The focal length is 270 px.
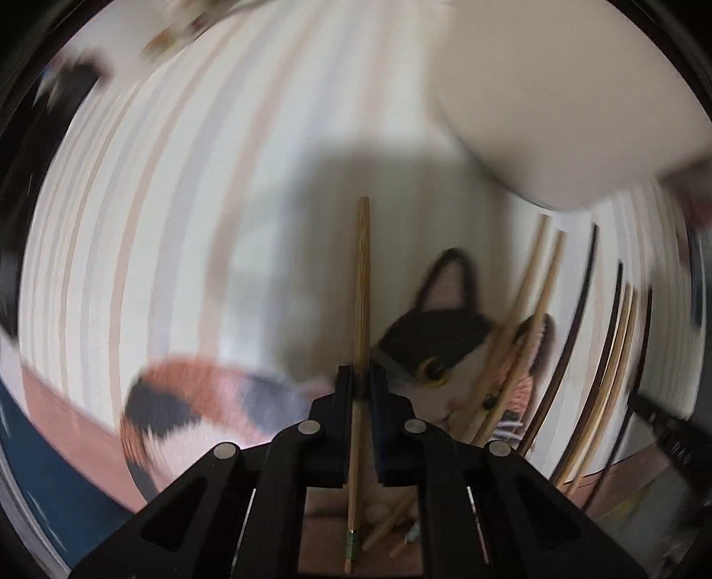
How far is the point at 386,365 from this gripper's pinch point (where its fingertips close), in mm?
20

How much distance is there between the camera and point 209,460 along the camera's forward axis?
58 millimetres

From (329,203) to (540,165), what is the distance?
128 mm

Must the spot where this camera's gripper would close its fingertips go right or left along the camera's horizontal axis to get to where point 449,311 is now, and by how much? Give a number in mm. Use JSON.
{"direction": "right", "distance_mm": 52}

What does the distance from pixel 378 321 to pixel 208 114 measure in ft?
0.65

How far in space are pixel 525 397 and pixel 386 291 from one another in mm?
111

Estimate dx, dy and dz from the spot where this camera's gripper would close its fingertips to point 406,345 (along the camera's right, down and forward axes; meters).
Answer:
(0.027, -0.011, 0.015)

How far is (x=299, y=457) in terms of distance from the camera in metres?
0.07

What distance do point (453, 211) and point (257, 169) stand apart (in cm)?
12.5

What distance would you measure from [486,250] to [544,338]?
0.07m

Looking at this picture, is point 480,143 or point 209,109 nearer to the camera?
point 480,143

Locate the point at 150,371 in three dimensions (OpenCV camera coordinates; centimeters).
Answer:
(-13.7, 4.6, 13.7)

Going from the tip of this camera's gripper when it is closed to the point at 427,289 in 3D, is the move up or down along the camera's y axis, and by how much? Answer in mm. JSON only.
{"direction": "up", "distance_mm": 42}

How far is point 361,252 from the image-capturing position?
147mm

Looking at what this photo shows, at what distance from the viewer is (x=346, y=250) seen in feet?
0.48

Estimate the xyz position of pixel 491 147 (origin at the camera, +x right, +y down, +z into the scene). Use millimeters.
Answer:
(75, -88, 122)

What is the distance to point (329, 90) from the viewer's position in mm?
154

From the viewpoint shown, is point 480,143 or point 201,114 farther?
point 201,114

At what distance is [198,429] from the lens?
13.5cm

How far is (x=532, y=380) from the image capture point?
14.0 centimetres

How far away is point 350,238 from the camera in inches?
5.84

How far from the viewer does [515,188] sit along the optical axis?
0.470 ft

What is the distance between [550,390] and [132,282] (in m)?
0.29

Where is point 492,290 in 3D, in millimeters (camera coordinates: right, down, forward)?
(81, -7, 150)
